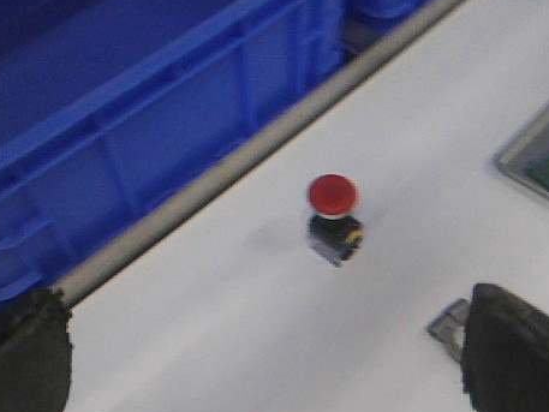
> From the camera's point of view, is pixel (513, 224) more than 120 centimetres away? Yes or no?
No
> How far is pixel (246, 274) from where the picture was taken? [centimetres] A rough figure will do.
49 centimetres
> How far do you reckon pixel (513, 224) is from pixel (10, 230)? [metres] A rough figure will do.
0.39 metres
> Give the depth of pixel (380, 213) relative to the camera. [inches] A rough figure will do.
20 inches
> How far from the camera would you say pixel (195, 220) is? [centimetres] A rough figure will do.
53 centimetres
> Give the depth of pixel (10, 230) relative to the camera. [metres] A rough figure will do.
0.40 metres
